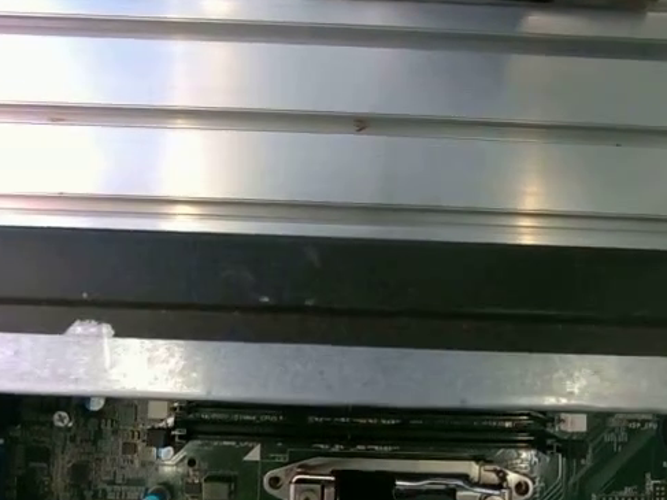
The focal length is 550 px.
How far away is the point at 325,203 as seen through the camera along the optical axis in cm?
24.3

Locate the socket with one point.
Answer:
(400,489)

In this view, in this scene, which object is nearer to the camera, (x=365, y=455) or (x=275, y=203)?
(x=365, y=455)

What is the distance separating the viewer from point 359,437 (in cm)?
20.2

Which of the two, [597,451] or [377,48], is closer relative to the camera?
[597,451]

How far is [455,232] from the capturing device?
24.3 cm

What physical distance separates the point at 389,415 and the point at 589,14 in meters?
0.198

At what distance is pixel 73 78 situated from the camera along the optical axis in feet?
0.792

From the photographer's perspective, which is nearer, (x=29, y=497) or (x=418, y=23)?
(x=29, y=497)

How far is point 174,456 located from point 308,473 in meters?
0.051

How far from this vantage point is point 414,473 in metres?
0.199

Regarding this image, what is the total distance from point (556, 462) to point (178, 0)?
0.249 m

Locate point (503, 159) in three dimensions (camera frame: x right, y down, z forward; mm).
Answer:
(76, -40, 246)

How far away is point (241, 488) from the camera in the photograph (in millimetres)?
199

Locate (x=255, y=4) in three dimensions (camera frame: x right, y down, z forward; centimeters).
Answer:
(-3.5, -10.8, 24.6)

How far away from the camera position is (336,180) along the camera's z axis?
243mm

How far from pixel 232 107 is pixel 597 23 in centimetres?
16.8

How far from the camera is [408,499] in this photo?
19.5 centimetres
